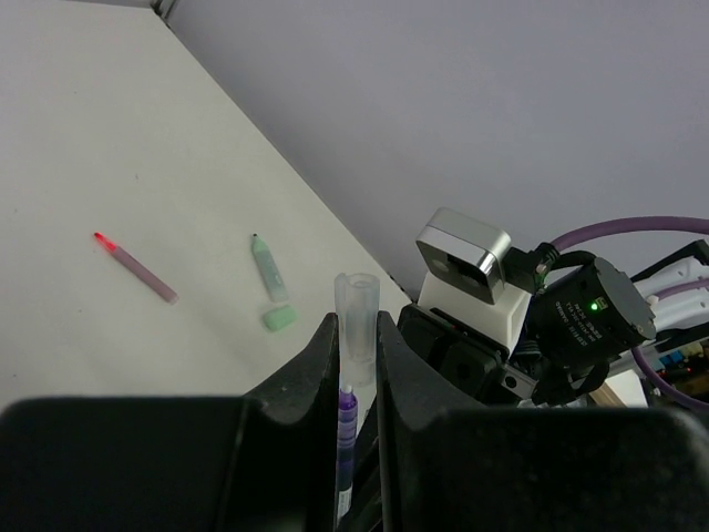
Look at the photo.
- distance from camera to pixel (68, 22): 0.578 m
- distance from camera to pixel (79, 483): 0.031 m
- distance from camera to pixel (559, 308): 0.261 m
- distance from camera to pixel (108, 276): 0.428 m
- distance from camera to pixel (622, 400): 1.074 m
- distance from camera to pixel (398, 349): 0.108 m
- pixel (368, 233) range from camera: 0.844 m
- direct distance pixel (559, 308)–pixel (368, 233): 0.599 m
